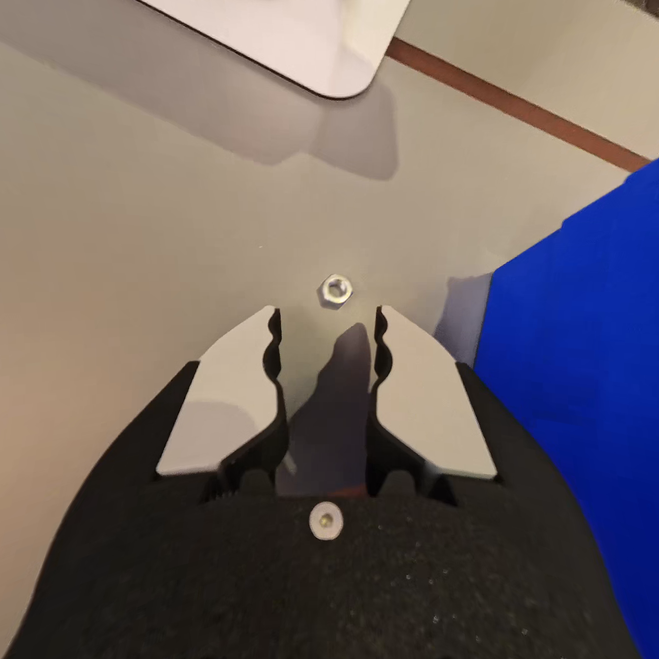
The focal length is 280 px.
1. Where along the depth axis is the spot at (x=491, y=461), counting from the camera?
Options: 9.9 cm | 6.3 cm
6.3 cm
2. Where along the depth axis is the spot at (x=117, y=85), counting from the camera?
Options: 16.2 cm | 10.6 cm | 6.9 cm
16.2 cm
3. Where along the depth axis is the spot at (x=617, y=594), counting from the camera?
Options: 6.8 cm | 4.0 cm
6.8 cm
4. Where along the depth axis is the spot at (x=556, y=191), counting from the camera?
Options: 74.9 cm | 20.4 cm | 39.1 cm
20.4 cm
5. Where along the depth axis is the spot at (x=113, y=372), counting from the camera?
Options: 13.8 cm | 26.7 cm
13.8 cm
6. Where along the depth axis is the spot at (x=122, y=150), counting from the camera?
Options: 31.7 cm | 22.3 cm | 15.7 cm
15.7 cm
